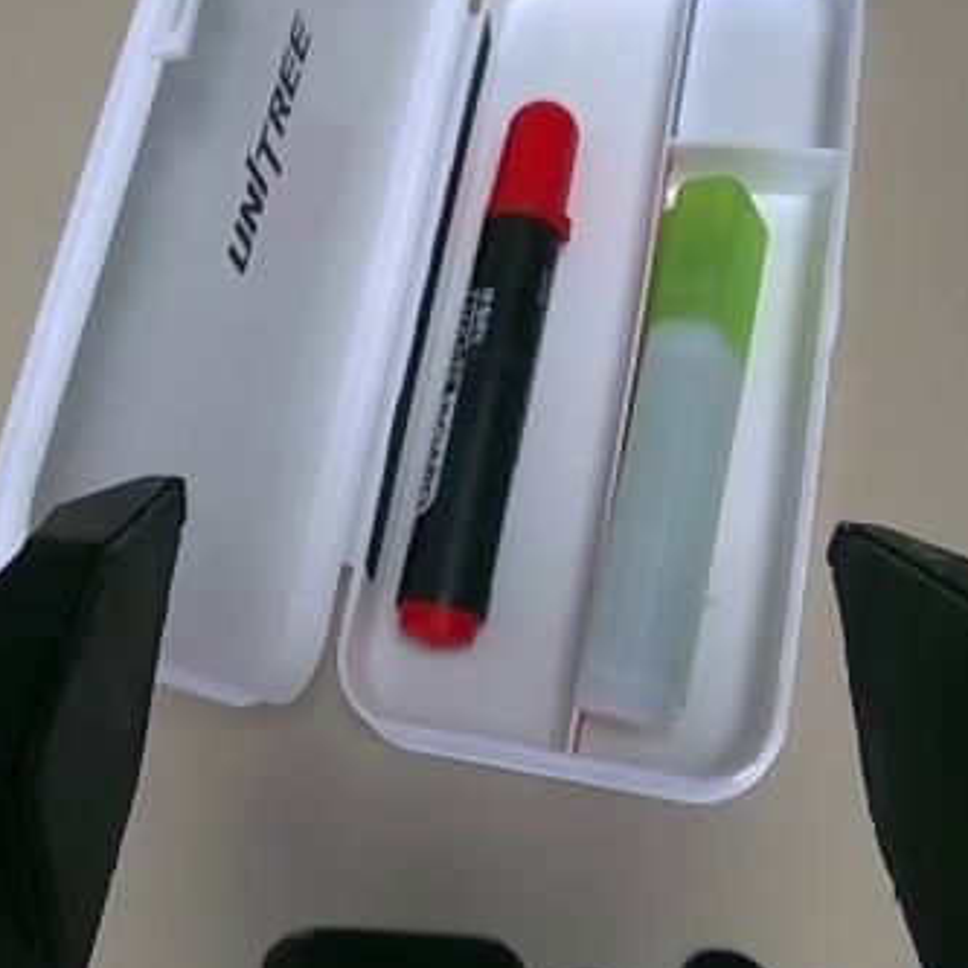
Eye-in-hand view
### Before I do anything, I need to know how wide the lime-green highlighter near column 687, row 449 is.
A) 2 cm B) 4 cm
A

### How much length does the lime-green highlighter near column 687, row 449 have?
A) 11 cm B) 23 cm
A

### Let me know the depth of the red marker near column 484, row 373.
A) 106 cm B) 24 cm C) 223 cm D) 50 cm
B

